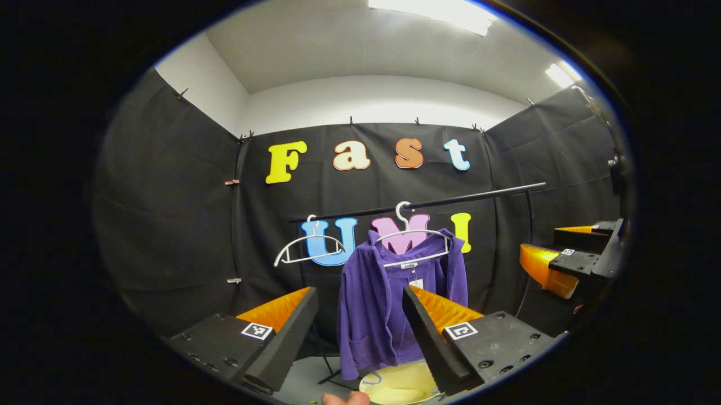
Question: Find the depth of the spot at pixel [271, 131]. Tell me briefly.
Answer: Close to 1177 mm.

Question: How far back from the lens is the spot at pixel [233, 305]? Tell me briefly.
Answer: Somewhere near 734 mm.

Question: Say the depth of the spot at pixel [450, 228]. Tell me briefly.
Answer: I'd estimate 1026 mm.

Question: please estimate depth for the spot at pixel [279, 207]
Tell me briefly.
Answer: Roughly 1035 mm.

